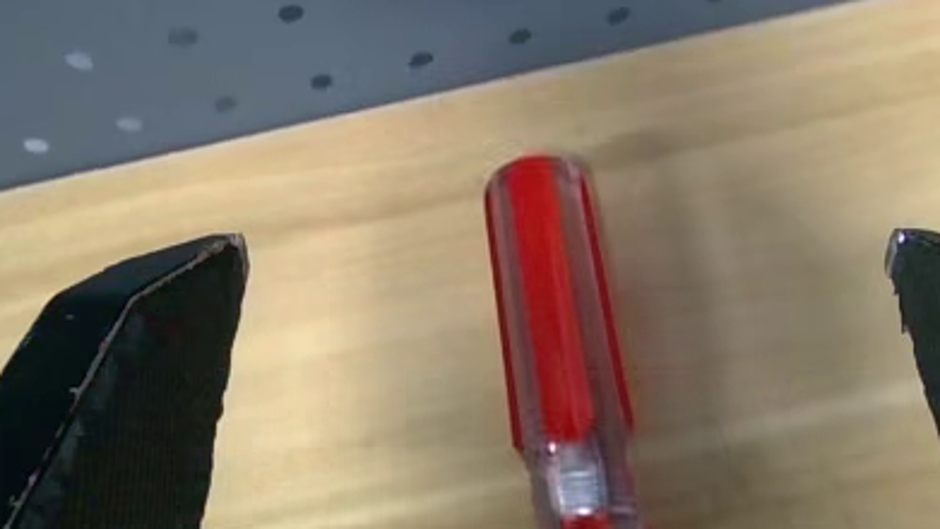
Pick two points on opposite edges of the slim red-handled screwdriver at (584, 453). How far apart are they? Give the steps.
True size ≈ 1.9 cm
Opposite edges: (524, 462), (629, 448)
Apparent size = √((629 - 524)² + (462 - 448)²) = 106 px
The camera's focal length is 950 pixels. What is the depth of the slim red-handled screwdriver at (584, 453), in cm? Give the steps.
Distance = focal length × true size / apparent size = 950 × 1.9 / 106 = 17.0 cm
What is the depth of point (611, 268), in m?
0.211
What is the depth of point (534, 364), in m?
0.176
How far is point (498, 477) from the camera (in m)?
0.191
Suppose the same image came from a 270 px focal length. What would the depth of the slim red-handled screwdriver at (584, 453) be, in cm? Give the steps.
Distance = focal length × true size / apparent size = 270 × 1.9 / 106 = 4.8 cm
